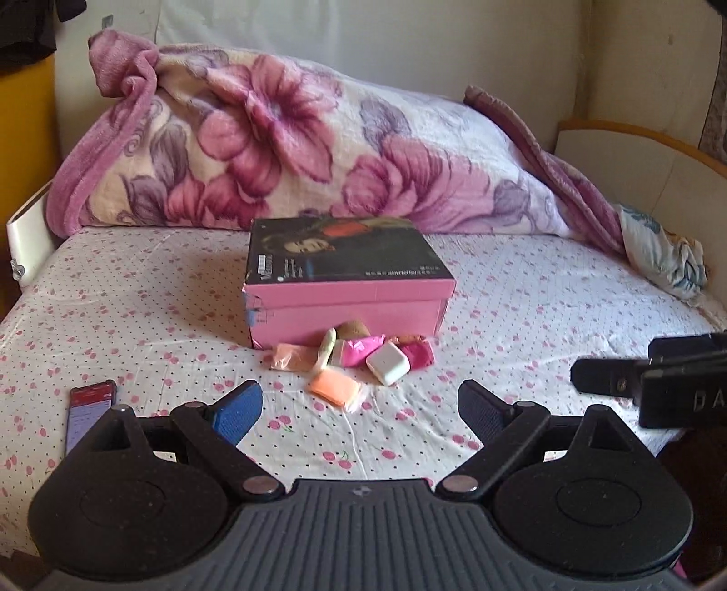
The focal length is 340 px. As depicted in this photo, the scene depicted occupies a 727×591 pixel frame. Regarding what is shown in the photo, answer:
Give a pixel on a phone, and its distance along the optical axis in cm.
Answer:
(89, 412), 31.2 cm

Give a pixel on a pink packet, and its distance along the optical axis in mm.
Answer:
(360,351), 449 mm

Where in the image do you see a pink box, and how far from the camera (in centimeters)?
[345, 299], 45.0 centimeters

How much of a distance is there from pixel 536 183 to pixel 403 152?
417 mm

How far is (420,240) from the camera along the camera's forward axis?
553 mm

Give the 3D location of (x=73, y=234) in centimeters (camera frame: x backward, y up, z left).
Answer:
(-65.9, 18.4, 77.2)

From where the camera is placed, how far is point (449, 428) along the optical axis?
38.0 cm

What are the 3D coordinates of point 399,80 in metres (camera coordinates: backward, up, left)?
(-1.202, 0.932, -0.163)

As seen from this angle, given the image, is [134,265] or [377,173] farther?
[377,173]

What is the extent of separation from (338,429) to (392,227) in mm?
358

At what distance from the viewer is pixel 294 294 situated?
42.7 centimetres

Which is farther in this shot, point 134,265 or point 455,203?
point 455,203

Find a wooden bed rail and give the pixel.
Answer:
[637, 150]

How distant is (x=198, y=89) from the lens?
64.5cm

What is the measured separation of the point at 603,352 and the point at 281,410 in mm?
565

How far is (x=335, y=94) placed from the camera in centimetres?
71.7

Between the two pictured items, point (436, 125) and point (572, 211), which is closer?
point (436, 125)

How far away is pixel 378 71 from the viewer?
116.6 centimetres

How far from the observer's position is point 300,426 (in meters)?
0.368

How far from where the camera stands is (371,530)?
0.048 meters

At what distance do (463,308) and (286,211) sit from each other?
0.438 meters

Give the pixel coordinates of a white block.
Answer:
[388, 362]

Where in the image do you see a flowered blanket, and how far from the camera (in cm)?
(291, 150), 67.2 cm
